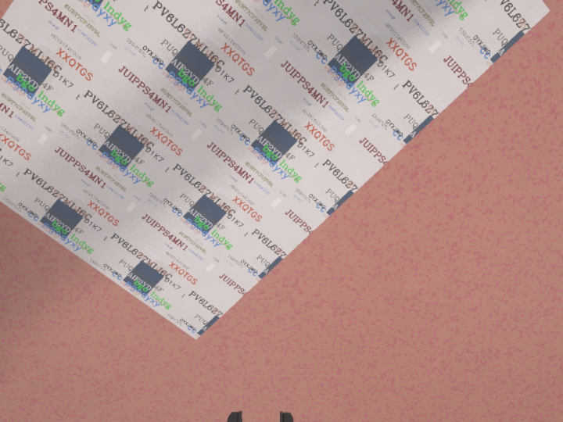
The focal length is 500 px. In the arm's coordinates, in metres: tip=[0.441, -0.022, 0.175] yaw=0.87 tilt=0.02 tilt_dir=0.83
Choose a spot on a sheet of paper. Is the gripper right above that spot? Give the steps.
Sheet of paper: pixel (220, 124)
Spot straight below the gripper: (269, 173)
Error right in the image ≈ -0.028 m
Error up in the image ≈ 0.030 m
Image right, in the arm's axes = (cos(yaw), sin(yaw)) = (cos(0.87), sin(0.87)) = (0.645, 0.764)
Image up, in the arm's axes = (-sin(yaw), cos(yaw)) = (-0.764, 0.645)
Move = error right * image right + error up * image up = -0.028 * (0.645, 0.764) + 0.030 * (-0.764, 0.645) = (-0.041, -0.002) m
New position = tip + move = (0.441, -0.022) + (-0.041, -0.002) = (0.400, -0.024) m
Length of the move = sqrt((-0.041)^2 + (-0.002)^2) = 0.041 m
Lined up (within 0.02 m)? 0.041 >= 0.02, so no
